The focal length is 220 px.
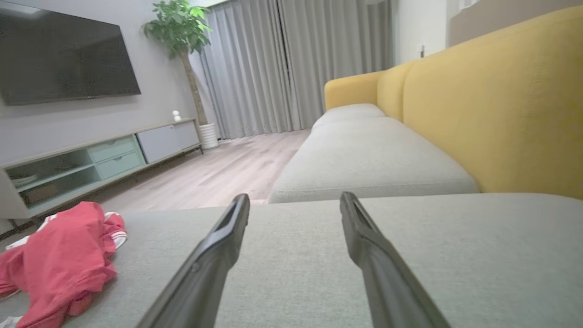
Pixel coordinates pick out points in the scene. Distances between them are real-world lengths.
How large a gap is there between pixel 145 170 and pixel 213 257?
3.164 m

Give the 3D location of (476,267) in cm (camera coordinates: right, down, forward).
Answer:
(20.3, 9.3, 24.0)

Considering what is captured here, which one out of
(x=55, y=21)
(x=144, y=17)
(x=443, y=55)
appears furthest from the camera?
(x=144, y=17)

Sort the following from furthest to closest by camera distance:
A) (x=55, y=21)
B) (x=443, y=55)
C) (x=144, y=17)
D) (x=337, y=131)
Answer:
(x=144, y=17), (x=55, y=21), (x=337, y=131), (x=443, y=55)

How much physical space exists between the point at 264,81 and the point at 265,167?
2174mm

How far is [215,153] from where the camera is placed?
3.020 metres

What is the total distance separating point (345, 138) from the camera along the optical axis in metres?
0.965

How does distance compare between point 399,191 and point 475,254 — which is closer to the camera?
point 475,254

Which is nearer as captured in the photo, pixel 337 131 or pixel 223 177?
pixel 337 131

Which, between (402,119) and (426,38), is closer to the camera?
(402,119)

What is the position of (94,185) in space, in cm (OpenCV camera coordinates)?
(-161.6, 2.0, 180.1)

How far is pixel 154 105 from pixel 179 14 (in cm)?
119.2

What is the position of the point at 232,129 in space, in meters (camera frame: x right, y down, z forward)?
(-1.049, -0.956, 4.007)

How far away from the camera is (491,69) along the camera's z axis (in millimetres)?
508

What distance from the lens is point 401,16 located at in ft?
7.959

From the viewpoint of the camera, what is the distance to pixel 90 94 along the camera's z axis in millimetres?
2006

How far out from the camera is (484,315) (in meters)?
0.191

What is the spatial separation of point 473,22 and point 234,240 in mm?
1645

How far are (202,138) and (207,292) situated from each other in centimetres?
335.2

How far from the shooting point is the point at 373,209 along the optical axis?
1.298ft

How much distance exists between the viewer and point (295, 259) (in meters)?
0.292

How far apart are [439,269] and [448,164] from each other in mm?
476

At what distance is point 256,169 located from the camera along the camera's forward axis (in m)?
2.025
